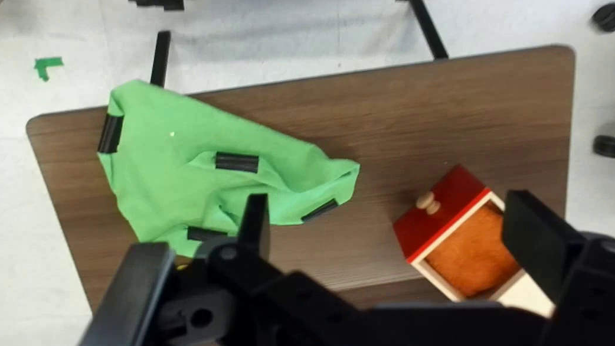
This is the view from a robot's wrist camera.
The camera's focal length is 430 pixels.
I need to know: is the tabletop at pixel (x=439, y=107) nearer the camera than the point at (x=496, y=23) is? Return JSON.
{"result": true}
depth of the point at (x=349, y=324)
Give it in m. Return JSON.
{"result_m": 0.08}
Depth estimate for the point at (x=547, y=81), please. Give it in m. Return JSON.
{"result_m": 0.47}
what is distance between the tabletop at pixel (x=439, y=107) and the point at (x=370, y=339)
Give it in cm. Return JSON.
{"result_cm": 44}
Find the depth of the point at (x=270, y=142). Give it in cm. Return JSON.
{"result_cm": 48}
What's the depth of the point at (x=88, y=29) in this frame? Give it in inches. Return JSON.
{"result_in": 43}
